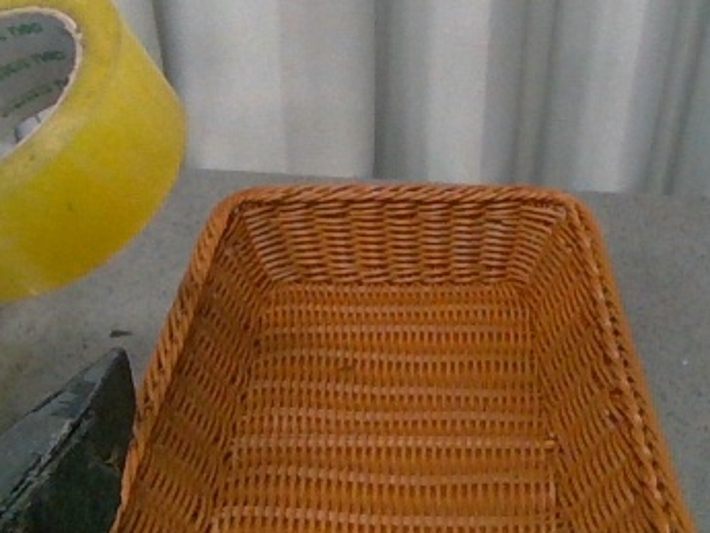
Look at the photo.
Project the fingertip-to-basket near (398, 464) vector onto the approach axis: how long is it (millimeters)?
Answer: About 222 mm.
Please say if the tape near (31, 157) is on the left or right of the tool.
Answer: Left.
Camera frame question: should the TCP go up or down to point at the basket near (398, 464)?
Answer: Down.
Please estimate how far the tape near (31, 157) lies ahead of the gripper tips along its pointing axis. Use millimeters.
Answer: About 139 mm.
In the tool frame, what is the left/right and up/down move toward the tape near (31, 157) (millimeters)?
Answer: 115 mm left and 45 mm down.
